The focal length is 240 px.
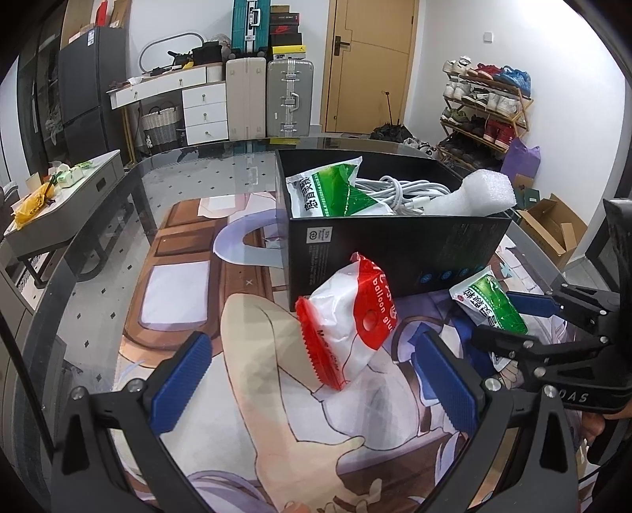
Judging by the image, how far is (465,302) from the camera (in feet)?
0.512

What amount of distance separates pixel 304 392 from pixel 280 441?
0.107 feet

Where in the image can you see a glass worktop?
(103, 253)

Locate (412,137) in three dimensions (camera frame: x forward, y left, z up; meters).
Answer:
(2.009, -0.949, 1.225)

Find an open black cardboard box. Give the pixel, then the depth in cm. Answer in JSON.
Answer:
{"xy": [395, 253], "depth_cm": 14.2}

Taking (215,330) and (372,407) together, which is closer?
(372,407)

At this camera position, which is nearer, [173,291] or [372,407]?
[372,407]

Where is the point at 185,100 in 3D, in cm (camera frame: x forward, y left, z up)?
(132.5, 97.1, 121.9)

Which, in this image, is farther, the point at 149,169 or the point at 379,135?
the point at 379,135

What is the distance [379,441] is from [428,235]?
0.407 ft

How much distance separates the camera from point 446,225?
0.134m

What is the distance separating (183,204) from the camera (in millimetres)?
258

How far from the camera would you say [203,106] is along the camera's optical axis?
1409 millimetres

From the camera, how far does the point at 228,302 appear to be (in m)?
0.164

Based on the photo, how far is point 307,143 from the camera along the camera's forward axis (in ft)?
1.676

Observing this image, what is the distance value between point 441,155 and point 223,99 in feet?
5.724

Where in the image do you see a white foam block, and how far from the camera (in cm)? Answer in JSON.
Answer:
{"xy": [474, 193], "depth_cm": 12.2}

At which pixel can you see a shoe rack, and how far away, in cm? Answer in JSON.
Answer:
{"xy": [486, 111], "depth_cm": 100.7}

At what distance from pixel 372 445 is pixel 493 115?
1.747 metres

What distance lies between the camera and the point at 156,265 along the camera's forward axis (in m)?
0.184

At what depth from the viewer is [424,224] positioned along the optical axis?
131 mm

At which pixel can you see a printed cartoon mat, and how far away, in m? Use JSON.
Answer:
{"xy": [253, 395], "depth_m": 0.119}

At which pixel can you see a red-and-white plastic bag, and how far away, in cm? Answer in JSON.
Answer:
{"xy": [350, 320], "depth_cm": 11.3}
